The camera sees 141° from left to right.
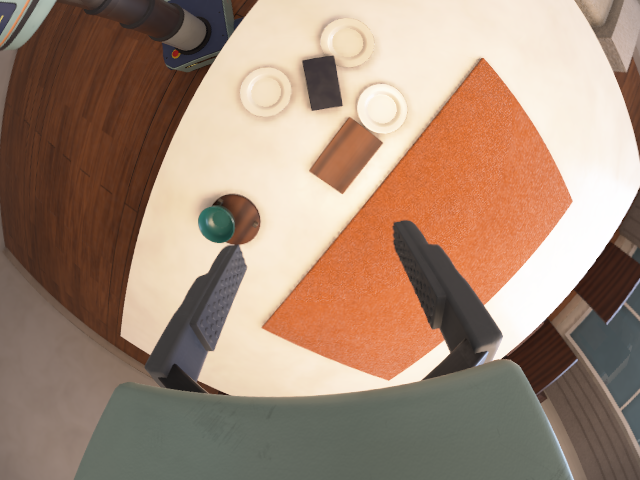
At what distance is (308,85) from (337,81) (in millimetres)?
64

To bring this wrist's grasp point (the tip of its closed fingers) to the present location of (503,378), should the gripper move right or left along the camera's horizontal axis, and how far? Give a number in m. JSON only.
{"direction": "right", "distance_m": 0.032}

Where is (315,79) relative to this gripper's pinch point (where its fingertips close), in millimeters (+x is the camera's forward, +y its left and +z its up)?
(352, 8, 350)

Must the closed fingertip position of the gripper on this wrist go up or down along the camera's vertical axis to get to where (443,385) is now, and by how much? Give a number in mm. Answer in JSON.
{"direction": "down", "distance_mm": 21}

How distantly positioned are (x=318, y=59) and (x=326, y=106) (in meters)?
0.110

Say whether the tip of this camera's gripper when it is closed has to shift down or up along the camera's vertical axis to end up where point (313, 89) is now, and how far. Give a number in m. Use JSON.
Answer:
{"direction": "up", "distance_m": 0.330}

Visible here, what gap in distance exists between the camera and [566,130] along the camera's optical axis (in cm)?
51.2

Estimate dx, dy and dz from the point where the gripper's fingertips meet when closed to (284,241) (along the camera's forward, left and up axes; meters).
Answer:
(0.561, 0.094, -0.001)

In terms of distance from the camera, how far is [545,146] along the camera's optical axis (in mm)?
534

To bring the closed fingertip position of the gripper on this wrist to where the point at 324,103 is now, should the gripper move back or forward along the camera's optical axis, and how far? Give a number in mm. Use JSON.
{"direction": "forward", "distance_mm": 379}

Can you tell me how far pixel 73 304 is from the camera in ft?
6.296

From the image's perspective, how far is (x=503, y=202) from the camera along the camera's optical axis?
2.040 feet

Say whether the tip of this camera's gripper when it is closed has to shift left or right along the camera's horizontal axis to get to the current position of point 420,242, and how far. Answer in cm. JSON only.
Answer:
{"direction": "right", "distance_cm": 4.4}

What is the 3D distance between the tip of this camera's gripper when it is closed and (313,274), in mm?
600

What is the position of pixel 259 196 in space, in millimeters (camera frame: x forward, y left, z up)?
(637, 153, 110)

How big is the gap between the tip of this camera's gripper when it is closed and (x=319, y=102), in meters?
0.485

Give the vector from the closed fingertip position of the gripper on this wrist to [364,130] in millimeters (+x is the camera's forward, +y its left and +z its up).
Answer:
(415, -103, 253)

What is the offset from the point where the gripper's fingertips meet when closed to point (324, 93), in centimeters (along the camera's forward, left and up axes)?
(36.8, -1.2, 32.2)

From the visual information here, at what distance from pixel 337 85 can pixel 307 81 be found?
6.6cm

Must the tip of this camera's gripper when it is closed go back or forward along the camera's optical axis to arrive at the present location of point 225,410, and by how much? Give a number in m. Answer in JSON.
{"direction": "back", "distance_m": 0.099}
